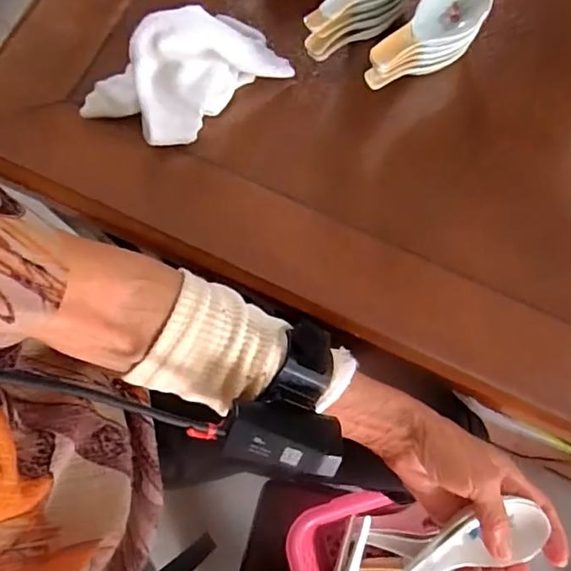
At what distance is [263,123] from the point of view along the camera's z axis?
43.1 cm

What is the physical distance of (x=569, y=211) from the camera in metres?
0.402

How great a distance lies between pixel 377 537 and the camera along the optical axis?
0.515 metres

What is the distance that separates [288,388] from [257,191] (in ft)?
0.561

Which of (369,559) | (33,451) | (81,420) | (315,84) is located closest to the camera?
(33,451)

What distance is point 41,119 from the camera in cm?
43.0

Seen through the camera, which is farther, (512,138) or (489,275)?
(512,138)

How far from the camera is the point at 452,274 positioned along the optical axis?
1.249 feet

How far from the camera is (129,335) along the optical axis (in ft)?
0.949

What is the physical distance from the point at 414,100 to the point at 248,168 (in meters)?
0.153

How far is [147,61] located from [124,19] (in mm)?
95

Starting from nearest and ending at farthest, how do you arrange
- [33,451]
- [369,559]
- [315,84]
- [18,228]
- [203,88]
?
[18,228]
[33,451]
[203,88]
[315,84]
[369,559]

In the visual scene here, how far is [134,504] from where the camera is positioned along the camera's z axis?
0.402 metres

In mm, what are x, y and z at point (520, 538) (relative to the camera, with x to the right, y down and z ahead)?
(169, 182, 332)

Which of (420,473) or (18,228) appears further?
(420,473)

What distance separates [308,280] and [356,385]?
9.2 centimetres

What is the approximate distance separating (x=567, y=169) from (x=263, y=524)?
0.466m

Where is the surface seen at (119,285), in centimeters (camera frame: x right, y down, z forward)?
(-8.8, 0.1, 28.0)

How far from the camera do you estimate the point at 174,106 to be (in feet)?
1.293

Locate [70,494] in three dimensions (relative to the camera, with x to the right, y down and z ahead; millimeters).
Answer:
(-145, 143, 345)

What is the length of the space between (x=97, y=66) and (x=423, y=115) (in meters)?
0.271

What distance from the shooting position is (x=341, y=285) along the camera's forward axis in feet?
1.243

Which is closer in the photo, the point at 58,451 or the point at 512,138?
the point at 58,451
